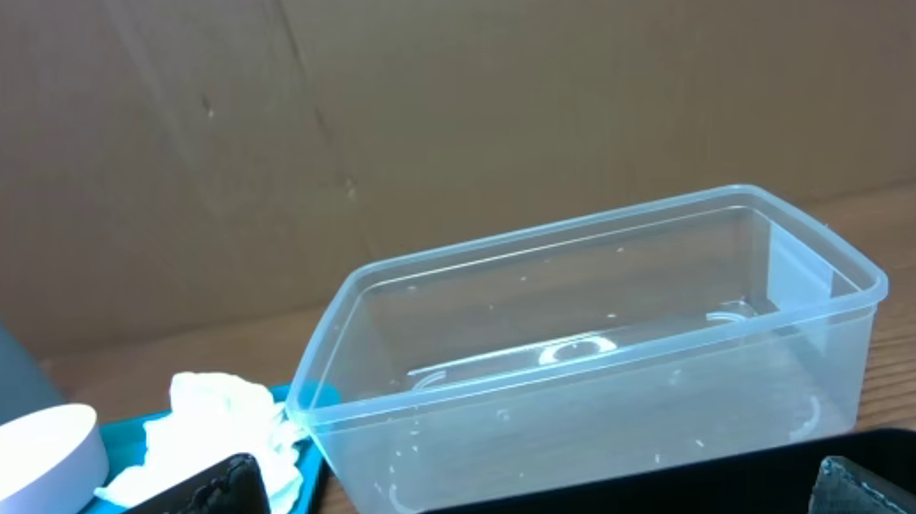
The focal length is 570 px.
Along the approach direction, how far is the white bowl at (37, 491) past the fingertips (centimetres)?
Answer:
19.1 cm
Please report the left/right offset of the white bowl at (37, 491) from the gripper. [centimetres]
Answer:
left by 31.1 cm
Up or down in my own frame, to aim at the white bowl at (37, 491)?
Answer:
down
